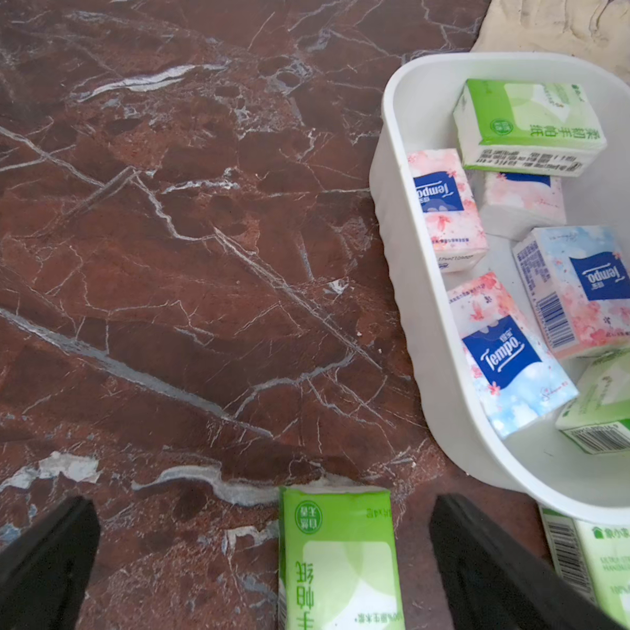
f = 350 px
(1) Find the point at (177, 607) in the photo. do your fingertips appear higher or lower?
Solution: higher
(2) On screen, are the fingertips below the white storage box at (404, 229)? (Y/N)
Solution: Y
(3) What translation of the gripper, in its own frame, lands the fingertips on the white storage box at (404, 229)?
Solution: 0.076 metres to the right; 0.040 metres up; 0.125 metres forward
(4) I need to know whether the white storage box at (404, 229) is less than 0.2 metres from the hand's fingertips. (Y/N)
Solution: Y
